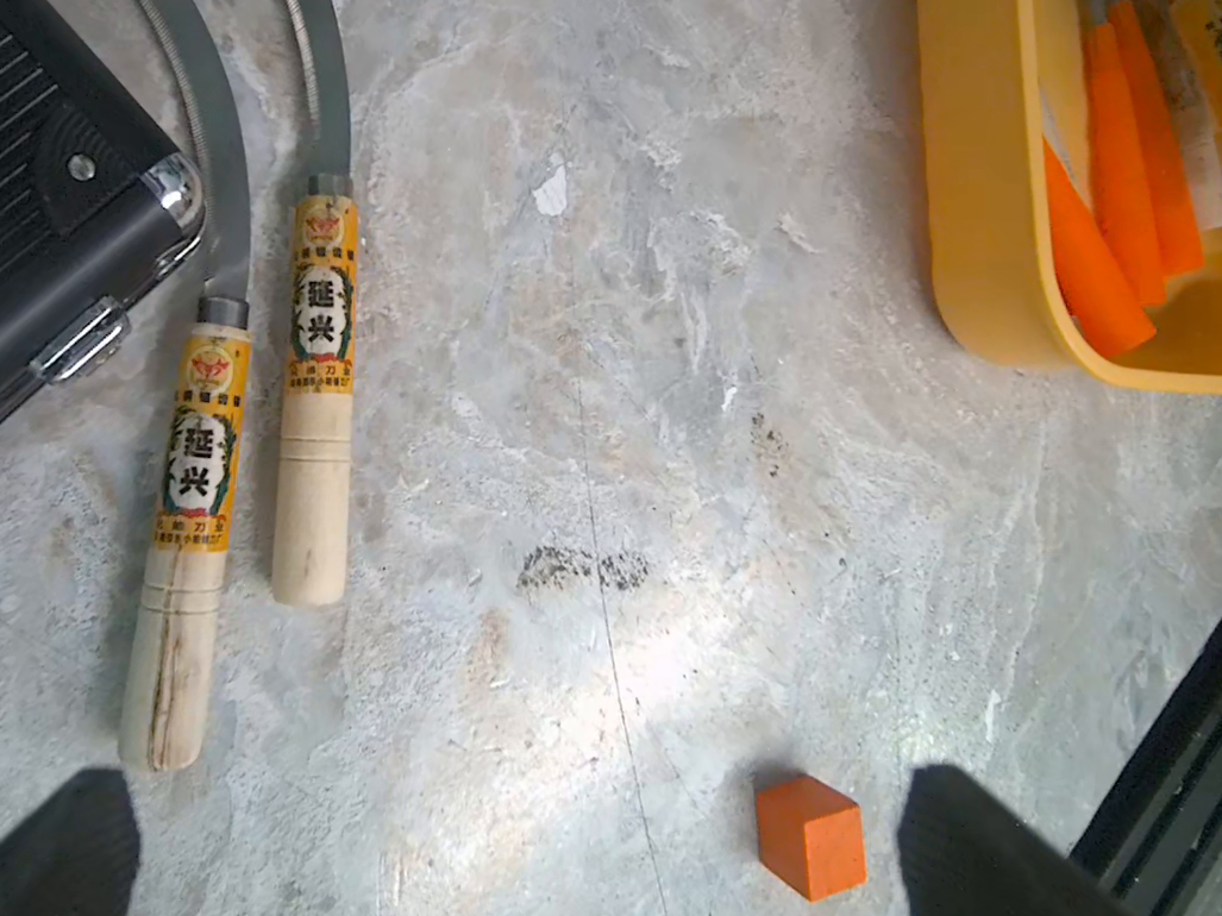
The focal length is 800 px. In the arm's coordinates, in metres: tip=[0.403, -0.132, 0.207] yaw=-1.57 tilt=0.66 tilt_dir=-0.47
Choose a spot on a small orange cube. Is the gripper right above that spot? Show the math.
Small orange cube: at (810, 820)
Spot straight below the gripper: (333, 565)
Gap right in the picture ≈ 0.189 m
Gap up in the picture ≈ -0.102 m
Picture right, in the arm's axes = (cos(yaw), sin(yaw)) = (cos(-1.57), sin(-1.57)) = (0.001, -1.000)
Picture up, in the arm's axes = (-sin(yaw), cos(yaw)) = (1.000, 0.001)
Move = gap right × picture right + gap up × picture up = 0.189 × (0.001, -1.000) + (-0.102) × (1.000, 0.001) = (-0.102, -0.189) m
New position = tip + move = (0.403, -0.132) + (-0.102, -0.189) = (0.301, -0.321) m
Distance to move = √((-0.102)² + (-0.189)²) = 0.215 m
Lined up (within 0.02 m)? 0.215 ≥ 0.02, so no
